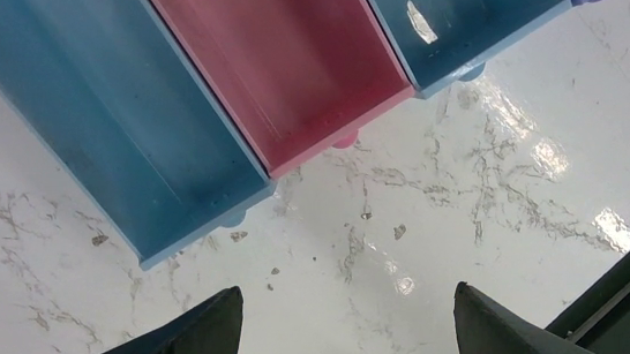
Does aligning the hand with the blue bin at (72, 45) involve moving right? (yes/no) no
What's the horizontal offset of the pink bin at (282, 35) from the tool tip in this view? 3.7 cm to the left
